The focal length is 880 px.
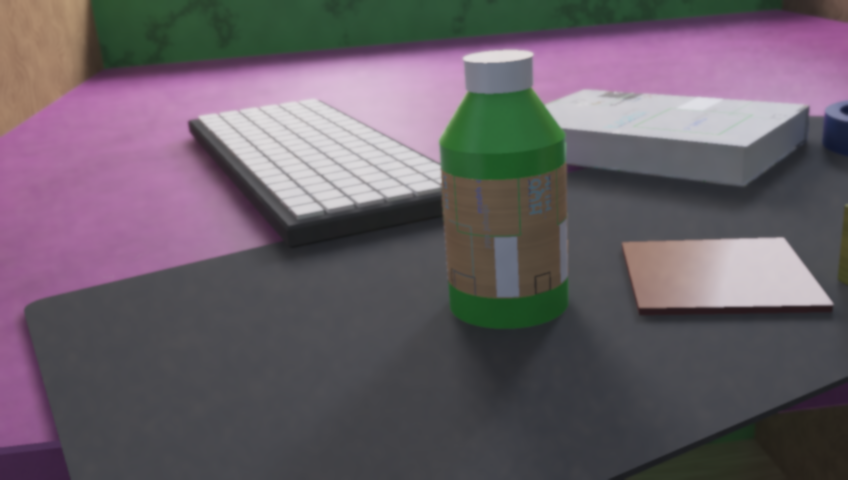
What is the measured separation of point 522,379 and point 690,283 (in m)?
0.114

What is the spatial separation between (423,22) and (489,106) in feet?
3.250

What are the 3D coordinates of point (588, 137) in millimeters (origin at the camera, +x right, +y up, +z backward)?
(115, 72, -619)

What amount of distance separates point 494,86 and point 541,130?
27 mm

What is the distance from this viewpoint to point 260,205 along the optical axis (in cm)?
56.6

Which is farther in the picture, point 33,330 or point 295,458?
point 33,330

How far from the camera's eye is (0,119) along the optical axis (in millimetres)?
892

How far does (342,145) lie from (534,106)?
0.315 m

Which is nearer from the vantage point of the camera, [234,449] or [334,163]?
[234,449]

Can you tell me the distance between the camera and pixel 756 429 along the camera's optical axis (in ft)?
5.343

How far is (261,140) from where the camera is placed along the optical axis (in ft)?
2.304

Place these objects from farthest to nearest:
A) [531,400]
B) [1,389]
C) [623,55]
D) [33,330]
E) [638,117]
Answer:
1. [623,55]
2. [638,117]
3. [33,330]
4. [1,389]
5. [531,400]

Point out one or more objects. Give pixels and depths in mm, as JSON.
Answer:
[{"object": "keyboard", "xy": [320, 170], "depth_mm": 604}, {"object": "tile", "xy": [721, 278], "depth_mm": 419}]

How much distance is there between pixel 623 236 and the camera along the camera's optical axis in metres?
0.491

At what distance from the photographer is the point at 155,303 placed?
0.451m

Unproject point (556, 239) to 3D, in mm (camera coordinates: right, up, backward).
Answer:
(58, 0, -389)

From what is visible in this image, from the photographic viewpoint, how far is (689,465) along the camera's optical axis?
1581mm

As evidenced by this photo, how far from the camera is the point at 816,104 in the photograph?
2.506 feet
